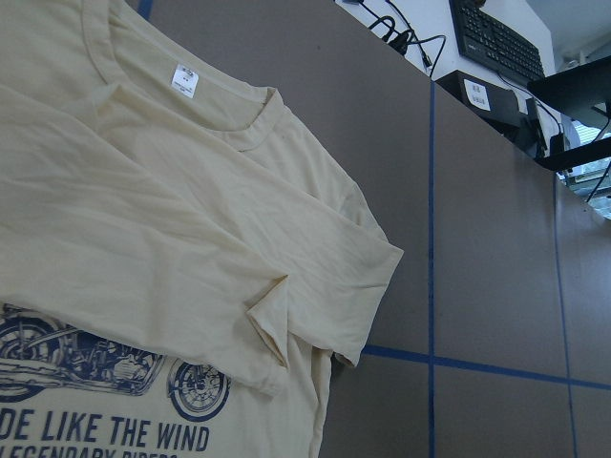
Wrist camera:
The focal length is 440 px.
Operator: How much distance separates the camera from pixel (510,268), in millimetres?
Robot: I'd estimate 702 millimetres.
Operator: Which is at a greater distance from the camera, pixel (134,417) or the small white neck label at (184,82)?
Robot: The small white neck label at (184,82), I'd say.
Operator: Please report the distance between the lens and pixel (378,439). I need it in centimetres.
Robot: Pixel (378,439) sits about 45 centimetres away.
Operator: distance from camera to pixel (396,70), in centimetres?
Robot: Around 60 centimetres.
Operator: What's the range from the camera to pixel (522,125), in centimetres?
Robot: Its depth is about 99 centimetres.
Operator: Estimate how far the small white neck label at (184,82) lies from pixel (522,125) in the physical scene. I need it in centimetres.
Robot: My estimate is 85 centimetres.
